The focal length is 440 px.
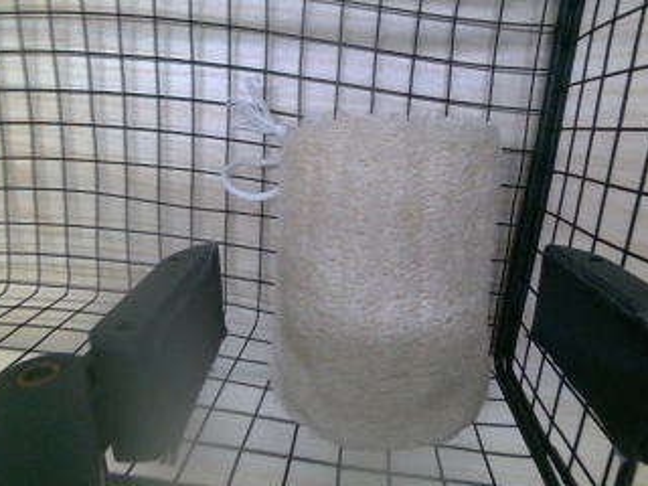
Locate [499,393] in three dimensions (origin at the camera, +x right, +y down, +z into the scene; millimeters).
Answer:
(70, 60, 172)

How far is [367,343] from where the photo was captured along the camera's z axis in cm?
10.2

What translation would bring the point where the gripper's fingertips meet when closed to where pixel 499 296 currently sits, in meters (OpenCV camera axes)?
(0.052, 0.014, 0.049)

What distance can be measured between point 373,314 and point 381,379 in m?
0.016

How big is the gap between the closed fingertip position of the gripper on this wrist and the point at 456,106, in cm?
7.1

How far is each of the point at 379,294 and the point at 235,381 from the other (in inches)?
4.22

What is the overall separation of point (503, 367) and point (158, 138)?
0.153 m

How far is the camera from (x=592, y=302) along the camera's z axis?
0.249 ft

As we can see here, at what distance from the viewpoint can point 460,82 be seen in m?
0.145

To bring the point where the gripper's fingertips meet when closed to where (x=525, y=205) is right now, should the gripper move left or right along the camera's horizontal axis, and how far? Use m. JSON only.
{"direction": "right", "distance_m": 0.057}

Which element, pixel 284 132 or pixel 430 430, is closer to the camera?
pixel 430 430

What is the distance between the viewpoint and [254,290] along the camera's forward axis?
0.570 ft

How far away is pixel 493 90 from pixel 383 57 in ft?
0.125

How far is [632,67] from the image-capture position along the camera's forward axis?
0.096 meters

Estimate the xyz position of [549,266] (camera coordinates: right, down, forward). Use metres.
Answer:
(0.047, 0.005, 0.090)

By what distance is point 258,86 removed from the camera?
0.155m

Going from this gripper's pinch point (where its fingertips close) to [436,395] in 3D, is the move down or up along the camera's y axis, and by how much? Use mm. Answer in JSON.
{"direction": "down", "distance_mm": 30}

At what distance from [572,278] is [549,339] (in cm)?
1.6

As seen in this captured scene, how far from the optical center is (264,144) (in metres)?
0.160

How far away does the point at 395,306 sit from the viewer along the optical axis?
0.100 metres

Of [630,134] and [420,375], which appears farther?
[630,134]

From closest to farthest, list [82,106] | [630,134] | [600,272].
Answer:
[600,272]
[630,134]
[82,106]

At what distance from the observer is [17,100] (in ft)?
0.556

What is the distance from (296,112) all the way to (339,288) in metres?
0.079

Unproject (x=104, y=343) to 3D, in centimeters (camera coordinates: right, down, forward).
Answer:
(-3.1, 1.4, 6.3)

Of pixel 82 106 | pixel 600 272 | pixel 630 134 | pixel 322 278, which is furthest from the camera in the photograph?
pixel 82 106

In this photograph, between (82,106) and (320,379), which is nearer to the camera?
(320,379)
